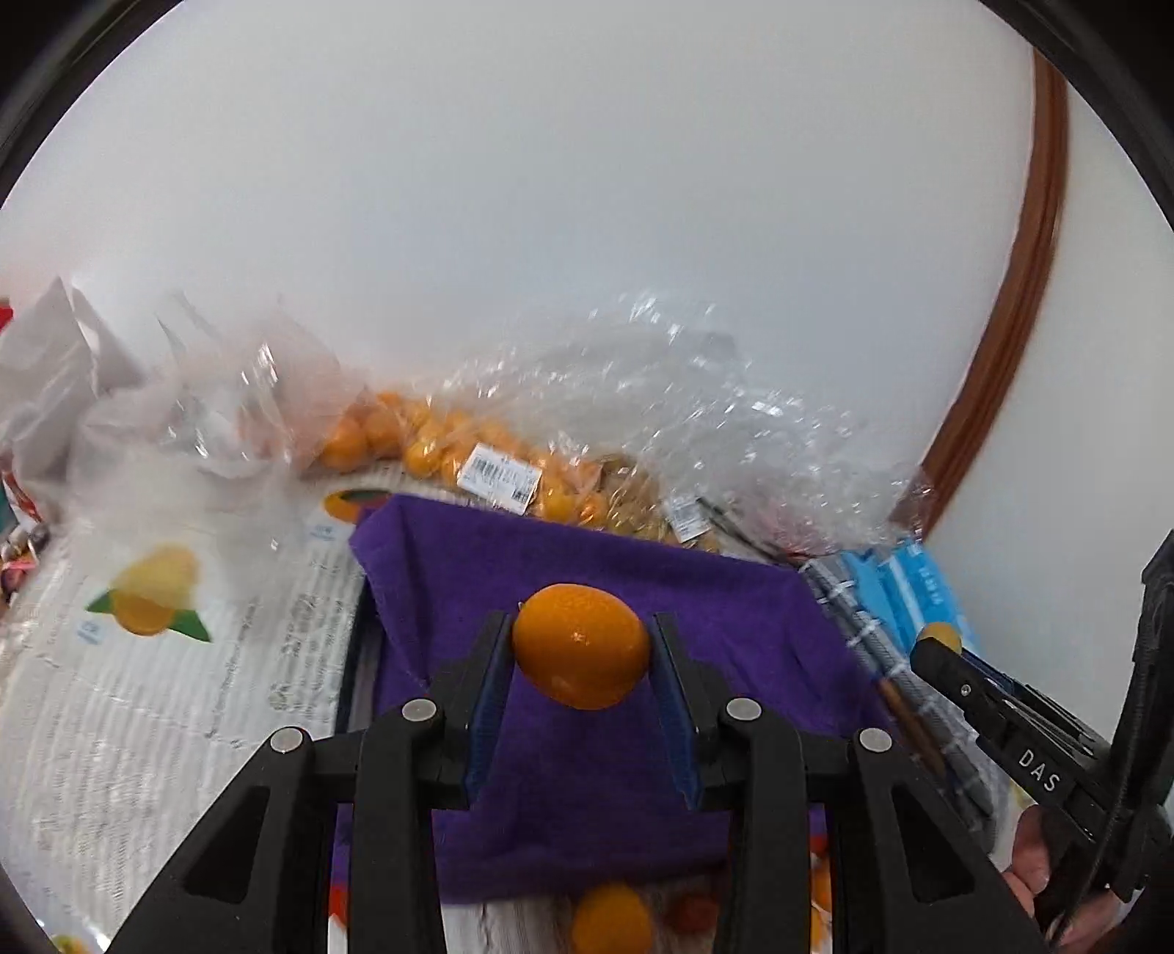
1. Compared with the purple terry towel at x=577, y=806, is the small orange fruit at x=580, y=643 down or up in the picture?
up
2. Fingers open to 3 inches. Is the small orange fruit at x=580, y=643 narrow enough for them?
yes
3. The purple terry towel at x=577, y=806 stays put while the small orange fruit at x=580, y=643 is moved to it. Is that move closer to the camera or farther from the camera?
farther
